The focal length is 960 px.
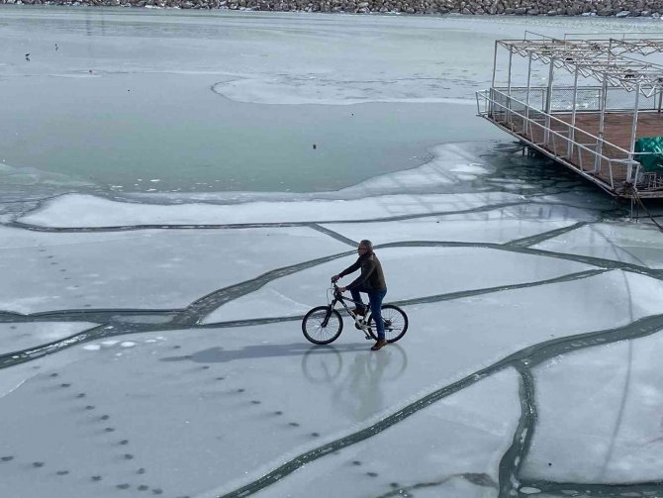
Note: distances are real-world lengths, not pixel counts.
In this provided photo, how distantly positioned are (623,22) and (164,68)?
114 ft

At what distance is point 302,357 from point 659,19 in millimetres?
57051

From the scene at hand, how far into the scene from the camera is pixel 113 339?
410 inches

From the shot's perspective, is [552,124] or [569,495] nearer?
[569,495]

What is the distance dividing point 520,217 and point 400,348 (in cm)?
645

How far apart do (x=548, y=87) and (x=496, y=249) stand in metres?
7.09

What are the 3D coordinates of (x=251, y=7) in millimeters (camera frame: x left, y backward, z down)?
(5369, -64938, -16273)

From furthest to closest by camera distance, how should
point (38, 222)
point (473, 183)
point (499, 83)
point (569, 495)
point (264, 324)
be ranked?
point (499, 83) → point (473, 183) → point (38, 222) → point (264, 324) → point (569, 495)

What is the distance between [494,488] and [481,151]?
1486cm

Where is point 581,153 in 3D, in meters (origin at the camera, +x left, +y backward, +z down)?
(-4.62, -17.83, -1.76)

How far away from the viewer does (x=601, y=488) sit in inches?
301

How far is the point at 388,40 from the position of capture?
1756 inches

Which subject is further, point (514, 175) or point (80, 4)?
point (80, 4)

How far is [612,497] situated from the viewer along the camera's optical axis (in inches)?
297

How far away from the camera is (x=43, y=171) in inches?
730

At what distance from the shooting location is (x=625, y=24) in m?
55.9

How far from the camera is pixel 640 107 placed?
2577 centimetres

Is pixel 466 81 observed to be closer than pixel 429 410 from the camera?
No

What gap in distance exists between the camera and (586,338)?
1077 cm

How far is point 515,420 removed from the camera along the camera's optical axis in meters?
8.69

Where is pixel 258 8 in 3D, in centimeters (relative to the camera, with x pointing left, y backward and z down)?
(490, -6494, -1621)

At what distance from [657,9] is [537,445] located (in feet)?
204

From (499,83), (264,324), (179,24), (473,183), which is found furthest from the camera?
(179,24)
